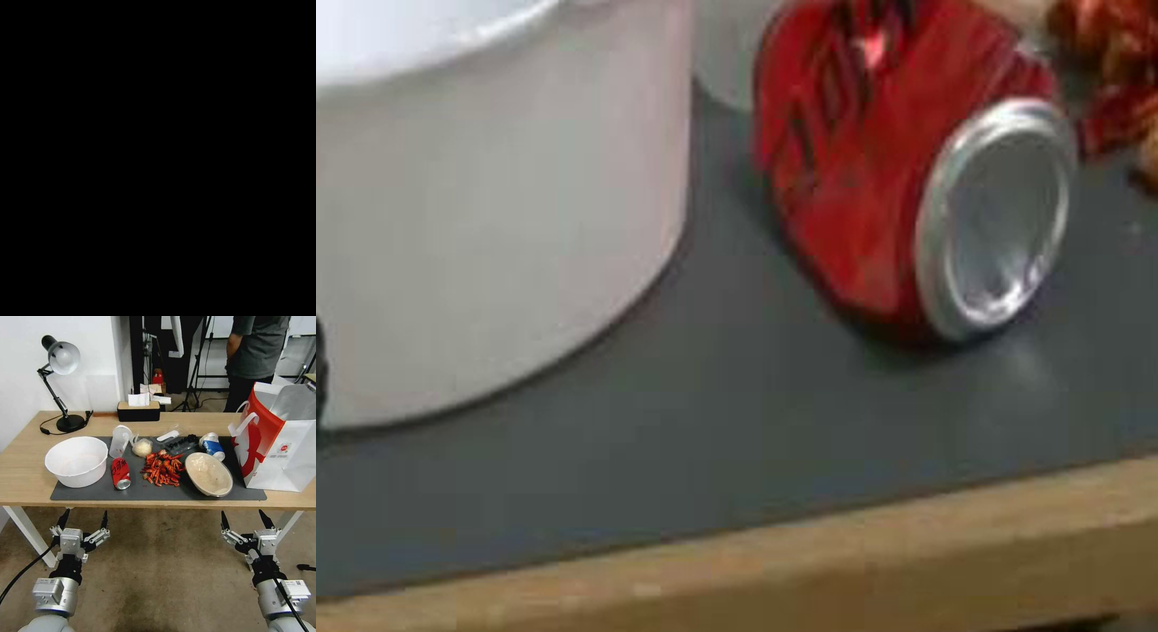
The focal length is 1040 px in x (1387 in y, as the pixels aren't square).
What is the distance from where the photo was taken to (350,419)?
32.4 centimetres

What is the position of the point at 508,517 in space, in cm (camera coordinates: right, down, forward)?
(-6.6, 4.3, 29.5)

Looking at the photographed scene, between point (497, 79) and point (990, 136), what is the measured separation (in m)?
0.140

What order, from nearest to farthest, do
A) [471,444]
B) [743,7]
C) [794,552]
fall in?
[794,552], [471,444], [743,7]

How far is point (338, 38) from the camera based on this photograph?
17.33 inches

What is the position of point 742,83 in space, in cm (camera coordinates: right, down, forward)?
(0.1, -8.0, 47.1)

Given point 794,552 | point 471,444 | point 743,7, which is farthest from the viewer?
point 743,7

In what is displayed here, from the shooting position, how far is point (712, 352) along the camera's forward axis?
342 mm

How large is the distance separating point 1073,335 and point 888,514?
8.0cm

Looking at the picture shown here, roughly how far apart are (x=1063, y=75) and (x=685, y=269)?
18.4cm

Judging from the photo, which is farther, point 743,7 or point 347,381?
point 743,7

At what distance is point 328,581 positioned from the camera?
28.4 cm

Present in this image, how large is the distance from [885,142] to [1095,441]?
0.114m

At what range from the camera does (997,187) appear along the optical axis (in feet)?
1.001

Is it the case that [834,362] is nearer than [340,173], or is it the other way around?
[340,173]

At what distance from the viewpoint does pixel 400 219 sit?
289mm

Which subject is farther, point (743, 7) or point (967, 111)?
point (743, 7)

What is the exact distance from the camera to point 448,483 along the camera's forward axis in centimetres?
30.9

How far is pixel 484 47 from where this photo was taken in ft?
0.891

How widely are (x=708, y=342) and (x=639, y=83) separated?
0.068 m

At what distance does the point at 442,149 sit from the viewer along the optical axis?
28.4 cm

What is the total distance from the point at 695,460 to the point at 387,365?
99mm

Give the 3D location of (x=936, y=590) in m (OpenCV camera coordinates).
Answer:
(0.050, 0.052, 0.274)
